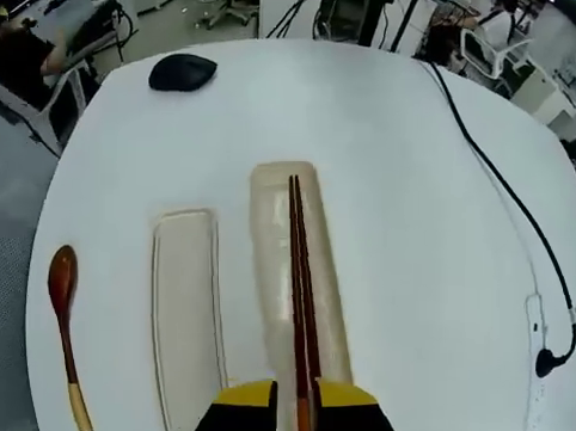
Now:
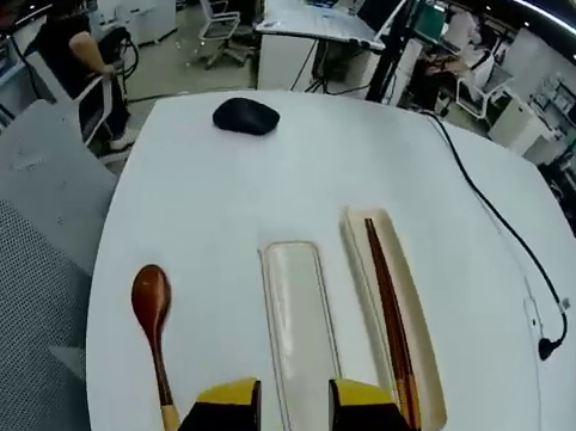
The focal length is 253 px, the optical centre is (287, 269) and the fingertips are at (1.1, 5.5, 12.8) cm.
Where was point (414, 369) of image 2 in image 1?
[323, 370]
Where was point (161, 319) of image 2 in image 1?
[68, 299]
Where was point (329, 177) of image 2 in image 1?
[257, 128]
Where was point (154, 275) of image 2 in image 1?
[66, 256]
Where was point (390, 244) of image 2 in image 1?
[313, 209]
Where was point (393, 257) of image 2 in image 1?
[315, 226]
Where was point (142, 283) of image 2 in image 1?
[56, 265]
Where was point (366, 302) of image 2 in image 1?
[265, 279]
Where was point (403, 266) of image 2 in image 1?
[324, 239]
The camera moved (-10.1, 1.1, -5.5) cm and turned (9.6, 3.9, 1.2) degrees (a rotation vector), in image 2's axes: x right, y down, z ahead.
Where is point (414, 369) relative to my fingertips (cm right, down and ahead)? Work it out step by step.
In image 1: (323, 370)
Lens distortion: too large to triangulate
Estimated depth ≈ 20.0 cm
Right of the camera ≈ 11.7 cm
Down from the camera ≈ 9.3 cm
Offset = (right, down, depth) − fingertips = (11.7, 9.3, 20.0) − (1.1, 5.5, 12.8) = (10.6, 3.8, 7.2) cm
Would closing now pinch that exact spot? no
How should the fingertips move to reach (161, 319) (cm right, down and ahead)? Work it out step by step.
In image 1: (68, 299)
Lens distortion: too large to triangulate
Estimated depth ≈ 19.8 cm
Right of the camera ≈ -11.0 cm
Down from the camera ≈ 4.4 cm
Offset = (right, down, depth) − fingertips = (-11.0, 4.4, 19.8) − (1.1, 5.5, 12.8) = (-12.1, -1.1, 7.0) cm
Would closing now pinch that exact spot? no
